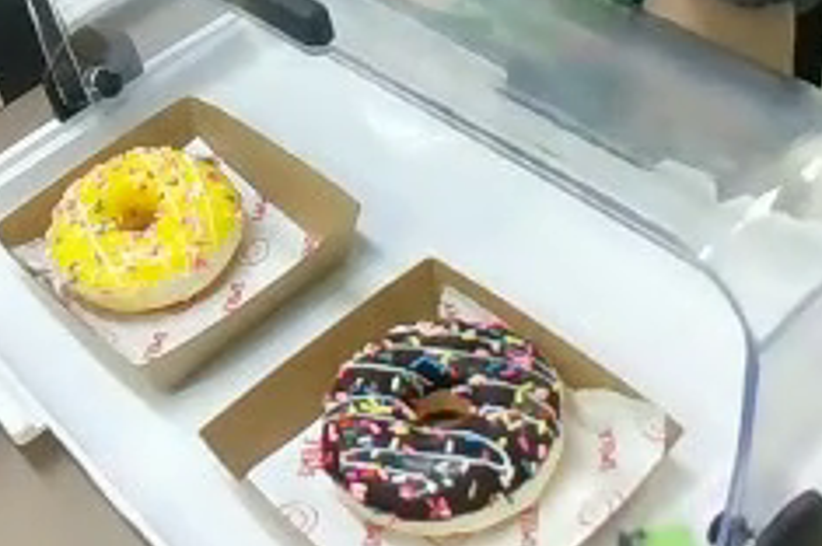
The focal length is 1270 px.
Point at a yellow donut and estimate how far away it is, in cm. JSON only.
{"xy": [145, 232], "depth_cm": 59.9}
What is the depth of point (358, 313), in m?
0.526
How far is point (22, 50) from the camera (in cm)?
74.5
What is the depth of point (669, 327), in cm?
51.3
